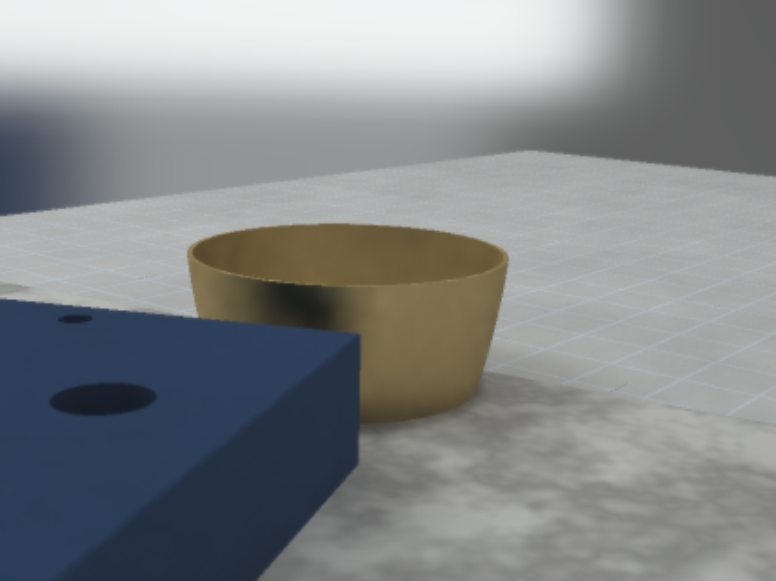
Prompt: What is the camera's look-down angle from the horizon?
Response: about 13 degrees

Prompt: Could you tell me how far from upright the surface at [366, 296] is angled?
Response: about 3 degrees

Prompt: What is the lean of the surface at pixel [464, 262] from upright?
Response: about 8 degrees

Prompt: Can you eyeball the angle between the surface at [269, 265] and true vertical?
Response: about 9 degrees

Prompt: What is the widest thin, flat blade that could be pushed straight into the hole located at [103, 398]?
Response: about 2 centimetres

